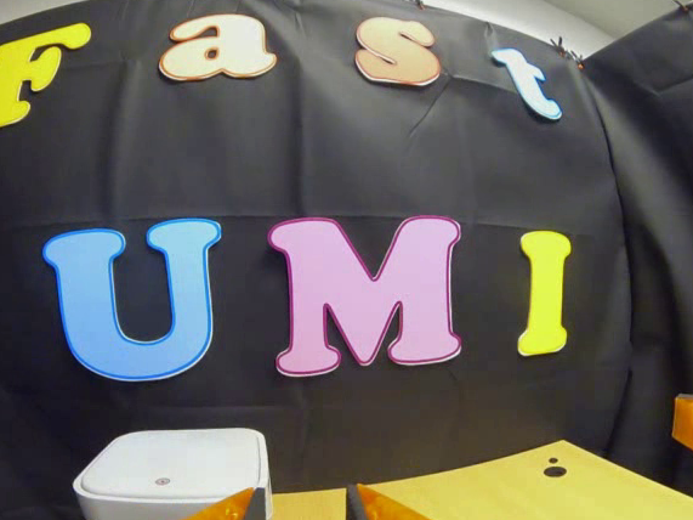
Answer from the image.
**Question:** Is the spot at (496, 246) less than 2000 mm away from where the picture was taken?
**Answer:** yep

**Question:** Straight-line distance, the spot at (345, 128) to the spot at (388, 162)? Use millimetres.
**Answer:** around 113 mm

**Question:** The spot at (603, 250) and the spot at (496, 246): distance? Use millimetres.
**Answer:** around 342 mm

**Question:** Roughly how far is the spot at (62, 75) from the spot at (370, 266) in the actual scene? Use millimetres.
**Answer:** around 826 mm

**Question:** Which is farther from the spot the photo was taken from, the spot at (603, 250) or the spot at (370, 266)?
**Answer:** the spot at (603, 250)

**Question:** How far off is the spot at (388, 162) from whoever took this picture? Use millimetres.
**Answer:** around 734 mm

